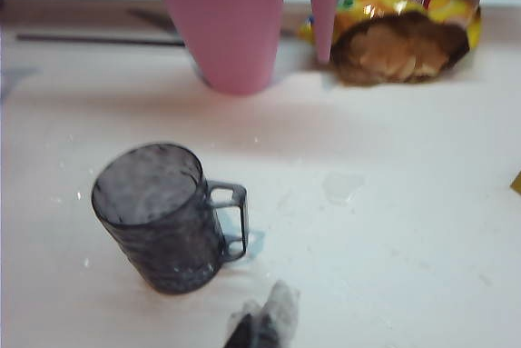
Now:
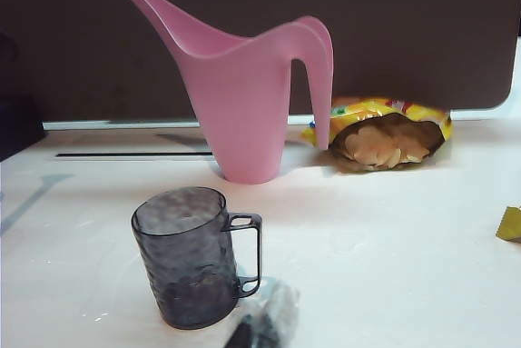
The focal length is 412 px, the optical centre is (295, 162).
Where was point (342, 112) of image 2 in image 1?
[350, 4]
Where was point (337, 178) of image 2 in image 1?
[338, 91]
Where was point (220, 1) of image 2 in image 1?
out of view
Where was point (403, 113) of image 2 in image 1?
[424, 9]
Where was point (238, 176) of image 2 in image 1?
[224, 87]
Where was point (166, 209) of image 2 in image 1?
[134, 171]
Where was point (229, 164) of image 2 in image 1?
[212, 74]
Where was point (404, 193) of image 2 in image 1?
[413, 120]
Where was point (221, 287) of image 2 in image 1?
[204, 258]
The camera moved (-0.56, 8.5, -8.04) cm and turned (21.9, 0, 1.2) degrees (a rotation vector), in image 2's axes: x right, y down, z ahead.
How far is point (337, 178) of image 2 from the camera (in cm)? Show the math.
Same point in image 1: (338, 91)
Lens distortion: small
With the camera's turn undone = (338, 91) rotated by (-21.9, 0, -1.2) degrees = (338, 250)
Parallax in y = 250 - 178 = 72 px
Pixels from centre = 250 - 162 = 88 px
Depth = (focal length × move down - pixels from centre × move ahead) / parallax = (412 × 8.5 - 88 × (-8.04)) / 72 = (3502 - (-707.52)) / 72 = 4209.52 / 72 = 58.5 cm
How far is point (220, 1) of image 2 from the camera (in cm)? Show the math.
Same point in image 1: out of view, so can't triangulate
Depth by eye ≈ 69.1 cm
